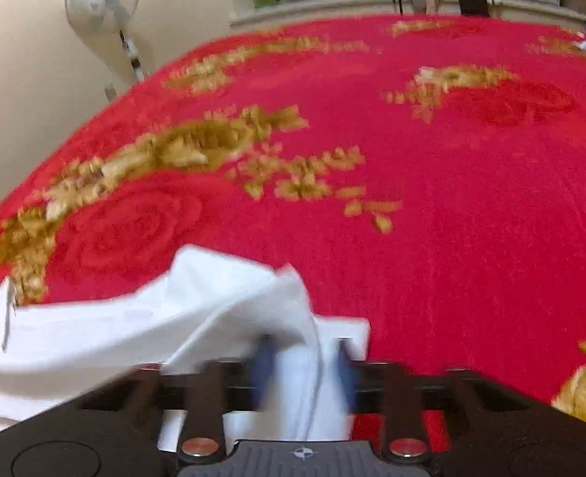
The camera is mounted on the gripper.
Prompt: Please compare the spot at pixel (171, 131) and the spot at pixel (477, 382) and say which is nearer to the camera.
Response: spot at pixel (477, 382)

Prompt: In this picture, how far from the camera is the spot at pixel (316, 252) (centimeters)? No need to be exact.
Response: 27

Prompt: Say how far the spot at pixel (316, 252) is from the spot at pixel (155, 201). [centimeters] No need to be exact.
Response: 22

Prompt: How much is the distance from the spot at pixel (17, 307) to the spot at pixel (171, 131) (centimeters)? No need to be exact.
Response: 38

